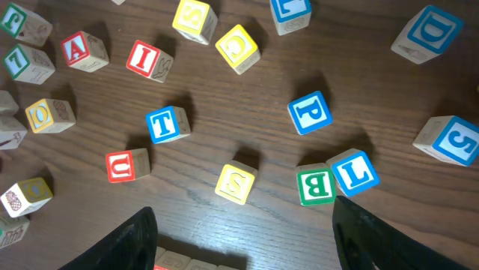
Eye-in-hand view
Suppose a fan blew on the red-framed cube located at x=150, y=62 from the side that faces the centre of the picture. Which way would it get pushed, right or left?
left
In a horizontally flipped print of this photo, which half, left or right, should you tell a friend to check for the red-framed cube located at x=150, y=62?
right
